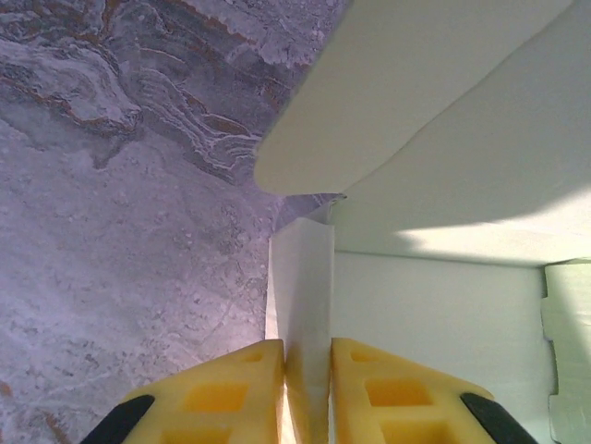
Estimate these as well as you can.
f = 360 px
From the viewpoint of this shot, is pixel (311, 50) under 180 millimetres away? Yes or no?
yes
Depth of pixel (418, 241) from the viewer (mm)? Roughly is fine.
129 millimetres
In three-dimensional space, how far apart are pixel (174, 377) and pixel (311, 50) (mm)? Roughly is fine.
129 millimetres
Give me the range from the camera to pixel (355, 208). [mm] Roughly is fine.
102 millimetres
